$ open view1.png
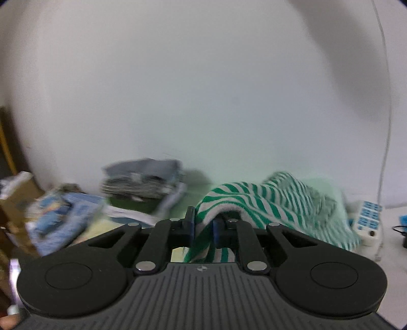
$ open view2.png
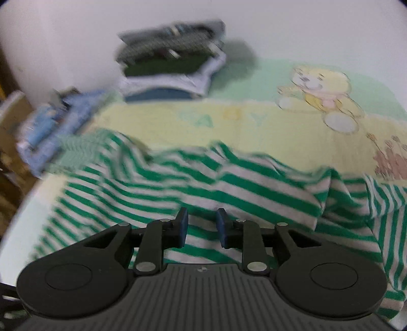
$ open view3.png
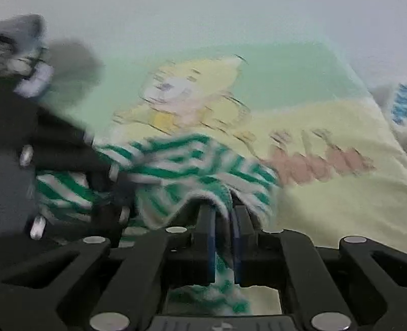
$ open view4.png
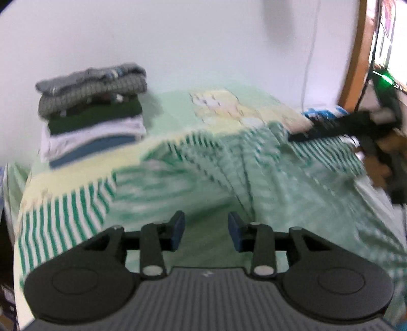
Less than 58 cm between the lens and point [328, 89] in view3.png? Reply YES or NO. YES
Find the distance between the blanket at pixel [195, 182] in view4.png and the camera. 27.9 cm.
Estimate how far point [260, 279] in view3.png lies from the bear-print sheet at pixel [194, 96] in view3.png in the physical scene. Estimated: 42.1 cm.
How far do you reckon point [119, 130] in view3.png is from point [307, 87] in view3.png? Approximately 24.2 cm.
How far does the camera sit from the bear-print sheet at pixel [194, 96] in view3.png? The camera is 49.5 cm from the bear-print sheet at pixel [194, 96] in view3.png.
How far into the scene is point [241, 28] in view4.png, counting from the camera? I'd say 51.6 cm.
